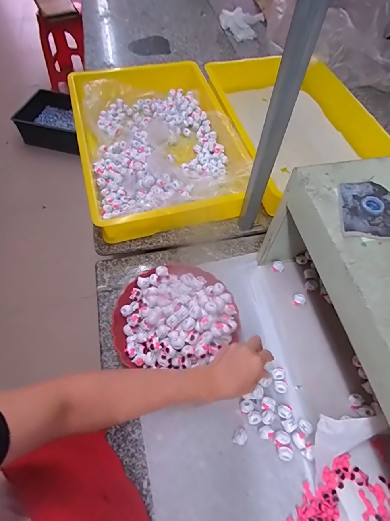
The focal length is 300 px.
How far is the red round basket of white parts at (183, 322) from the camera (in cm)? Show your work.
Endpoints: (112, 316), (239, 316)
Real span ≈ 25.2 cm
Span in pixels = 239 - 112 = 127 px
Depth = focal length × real span / span in pixels = 300 × 25.2 / 127 = 59.5 cm
